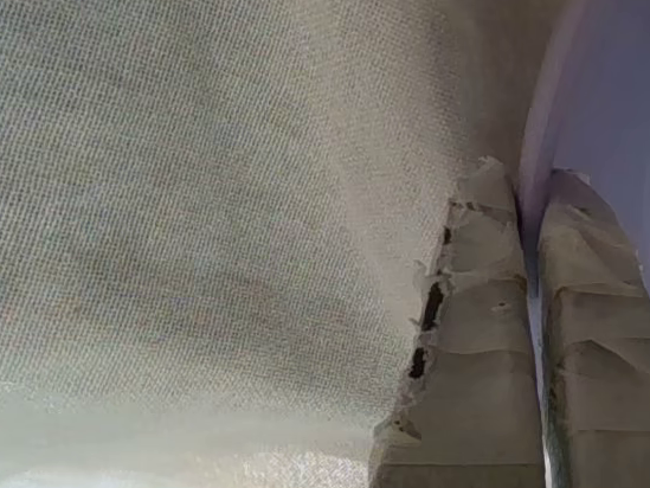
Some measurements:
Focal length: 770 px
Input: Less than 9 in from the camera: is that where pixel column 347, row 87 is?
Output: yes
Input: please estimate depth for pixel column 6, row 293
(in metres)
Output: The camera is 0.144 m from pixel column 6, row 293.
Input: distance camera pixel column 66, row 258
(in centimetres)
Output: Roughly 14.5 cm.
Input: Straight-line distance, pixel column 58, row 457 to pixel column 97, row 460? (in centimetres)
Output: I get 0.7 cm.
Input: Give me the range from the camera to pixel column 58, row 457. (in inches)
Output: The depth is 6.7 in.
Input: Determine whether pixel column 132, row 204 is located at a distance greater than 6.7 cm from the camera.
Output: yes
